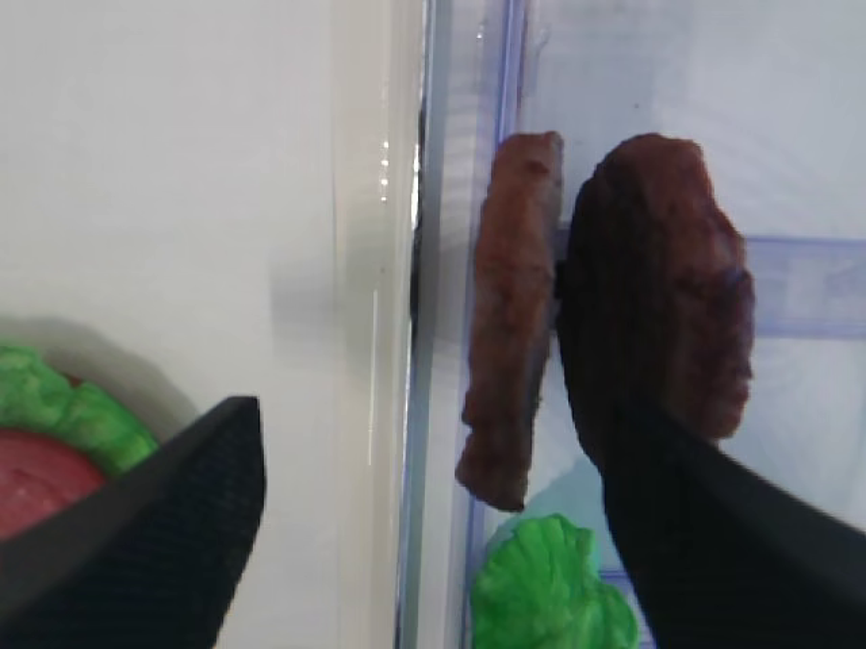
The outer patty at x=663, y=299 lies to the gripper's right.
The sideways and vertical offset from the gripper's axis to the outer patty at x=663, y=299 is 4.5 centimetres right and 2.1 centimetres up.
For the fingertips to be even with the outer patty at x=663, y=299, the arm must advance 1.6 centimetres.
